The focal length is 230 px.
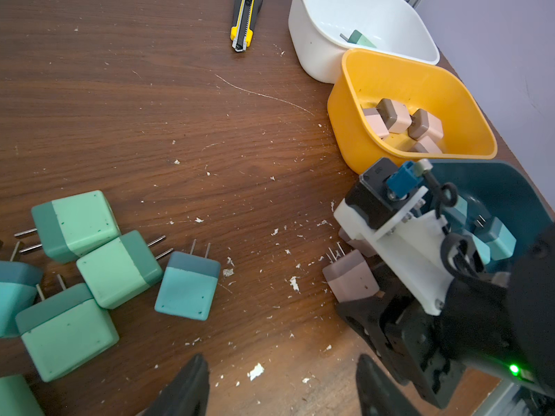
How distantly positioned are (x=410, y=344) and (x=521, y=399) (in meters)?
0.270

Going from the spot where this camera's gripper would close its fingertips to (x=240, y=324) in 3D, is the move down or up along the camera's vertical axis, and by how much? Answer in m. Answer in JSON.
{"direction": "down", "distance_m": 0.042}

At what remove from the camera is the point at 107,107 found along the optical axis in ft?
0.832

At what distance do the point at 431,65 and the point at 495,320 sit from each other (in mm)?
381

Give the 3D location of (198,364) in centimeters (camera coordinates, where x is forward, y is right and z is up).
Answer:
(8.3, -2.9, -5.5)

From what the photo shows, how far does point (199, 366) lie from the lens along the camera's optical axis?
0.269ft

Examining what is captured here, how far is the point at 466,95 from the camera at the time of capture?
383mm

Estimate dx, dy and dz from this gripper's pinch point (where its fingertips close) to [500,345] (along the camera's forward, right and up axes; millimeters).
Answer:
(24, 115, -9)

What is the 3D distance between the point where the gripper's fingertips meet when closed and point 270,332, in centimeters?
13.0

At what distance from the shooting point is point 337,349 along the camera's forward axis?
0.222m

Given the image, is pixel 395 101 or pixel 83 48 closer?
pixel 83 48

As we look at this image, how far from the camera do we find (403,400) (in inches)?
2.53

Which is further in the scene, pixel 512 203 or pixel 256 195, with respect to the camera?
pixel 512 203

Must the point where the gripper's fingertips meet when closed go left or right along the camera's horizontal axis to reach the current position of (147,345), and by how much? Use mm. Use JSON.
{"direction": "left", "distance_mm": 104}

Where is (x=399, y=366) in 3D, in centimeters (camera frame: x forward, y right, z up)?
(15.4, 8.5, -10.3)

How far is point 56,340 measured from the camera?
14.6cm

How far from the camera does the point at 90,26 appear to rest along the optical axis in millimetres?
289

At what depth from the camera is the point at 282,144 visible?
12.10 inches

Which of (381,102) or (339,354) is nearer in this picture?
(339,354)

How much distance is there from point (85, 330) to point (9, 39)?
29.1cm

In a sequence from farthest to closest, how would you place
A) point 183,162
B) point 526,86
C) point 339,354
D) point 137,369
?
point 526,86 > point 183,162 > point 339,354 > point 137,369

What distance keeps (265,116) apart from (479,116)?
0.334 m

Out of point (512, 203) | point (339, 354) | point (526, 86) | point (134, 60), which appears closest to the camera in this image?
point (339, 354)

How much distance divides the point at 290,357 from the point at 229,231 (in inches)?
4.95

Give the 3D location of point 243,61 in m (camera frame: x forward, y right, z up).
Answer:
(0.347, -0.048, 0.192)

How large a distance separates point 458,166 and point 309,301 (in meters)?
0.251

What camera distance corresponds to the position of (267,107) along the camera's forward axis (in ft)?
1.067
